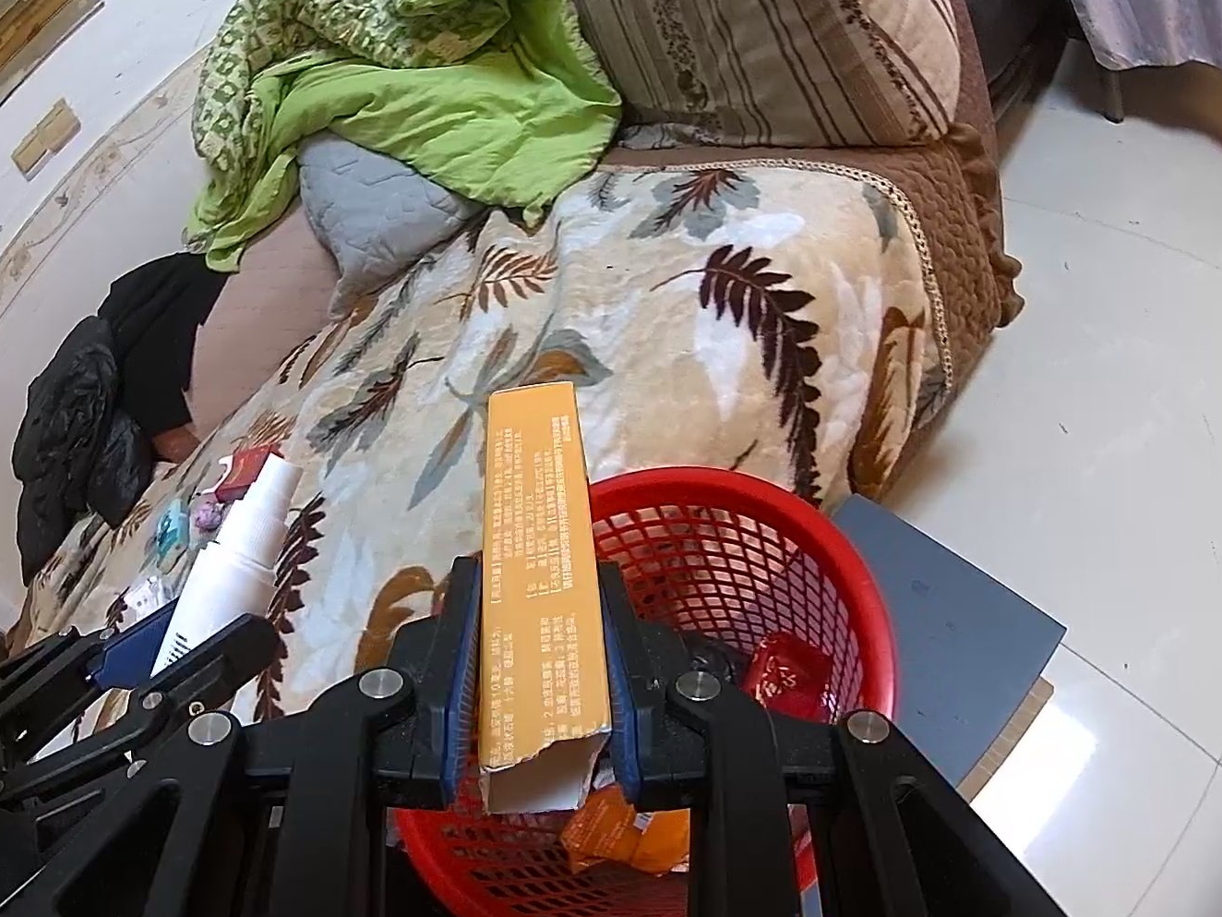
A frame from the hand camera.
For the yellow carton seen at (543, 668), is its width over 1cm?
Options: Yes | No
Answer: Yes
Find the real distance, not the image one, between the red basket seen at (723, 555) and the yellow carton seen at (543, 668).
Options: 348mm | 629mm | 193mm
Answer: 193mm
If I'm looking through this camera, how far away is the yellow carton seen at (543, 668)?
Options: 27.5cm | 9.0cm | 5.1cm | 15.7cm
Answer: 9.0cm
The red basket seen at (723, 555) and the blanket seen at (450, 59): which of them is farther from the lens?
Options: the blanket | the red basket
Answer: the blanket
